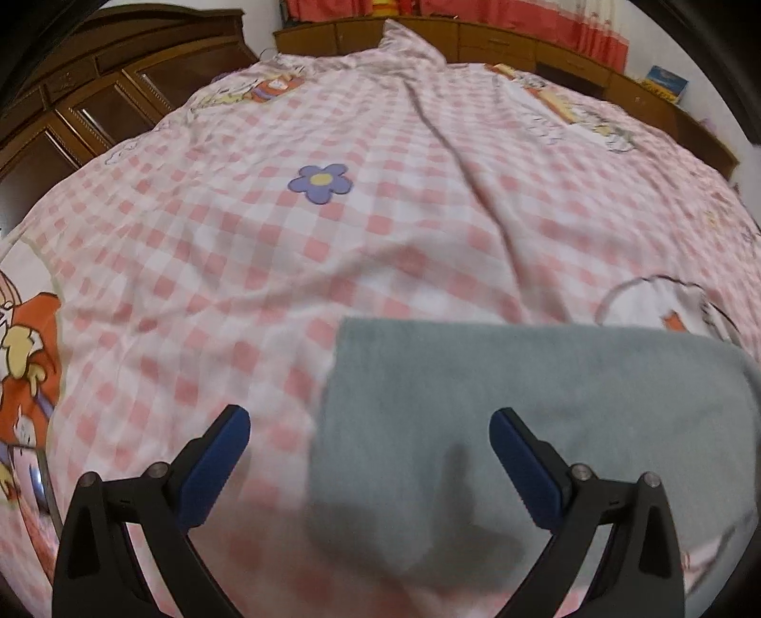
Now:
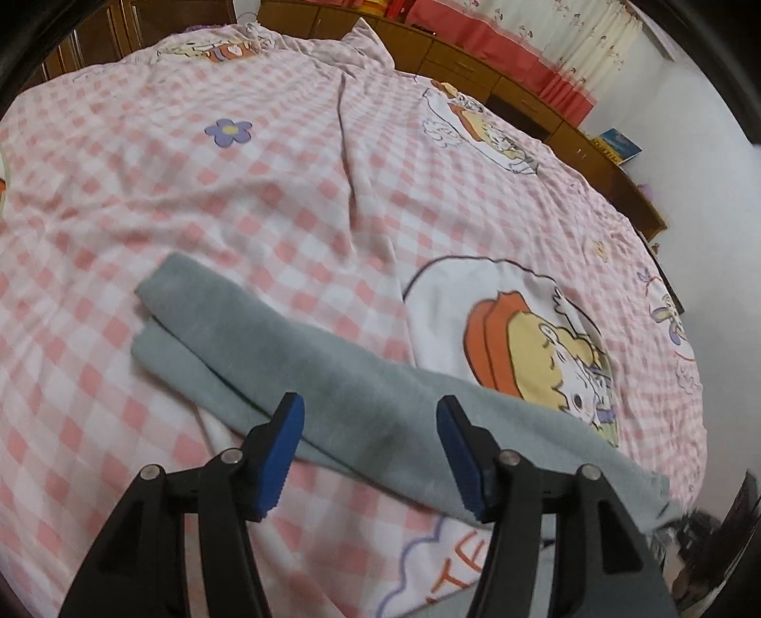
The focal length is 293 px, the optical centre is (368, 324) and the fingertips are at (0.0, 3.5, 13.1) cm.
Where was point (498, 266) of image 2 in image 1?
[653, 286]
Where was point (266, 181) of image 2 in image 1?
[400, 245]
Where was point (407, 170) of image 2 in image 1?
[540, 185]
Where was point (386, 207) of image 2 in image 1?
[541, 243]
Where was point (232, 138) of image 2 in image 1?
[329, 190]
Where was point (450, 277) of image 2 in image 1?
[621, 317]
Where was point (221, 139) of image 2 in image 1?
[315, 194]
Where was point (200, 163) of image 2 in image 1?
[300, 231]
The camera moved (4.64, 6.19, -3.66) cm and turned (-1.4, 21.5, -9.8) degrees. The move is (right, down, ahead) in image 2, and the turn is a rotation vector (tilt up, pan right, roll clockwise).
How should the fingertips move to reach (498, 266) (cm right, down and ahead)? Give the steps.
Match in image 1: (653, 286)
Lens distortion: too large to triangulate
Depth by eye ≈ 29.6 cm
Right of the camera ≈ 14.4 cm
Down from the camera ≈ -6.4 cm
From the fingertips = (right, down, depth) - fingertips = (14.4, -6.4, 29.6) - (0.0, 3.5, 13.1) = (14.4, -9.9, 16.5) cm
Between the fingers? no
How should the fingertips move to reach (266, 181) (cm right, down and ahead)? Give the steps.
Match in image 1: (400, 245)
Lens distortion: too large to triangulate
Depth by eye ≈ 21.3 cm
Right of the camera ≈ -8.5 cm
Down from the camera ≈ -12.0 cm
From the fingertips = (right, down, depth) - fingertips = (-8.5, -12.0, 21.3) - (0.0, 3.5, 13.1) = (-8.5, -15.5, 8.2) cm
Between the fingers? no
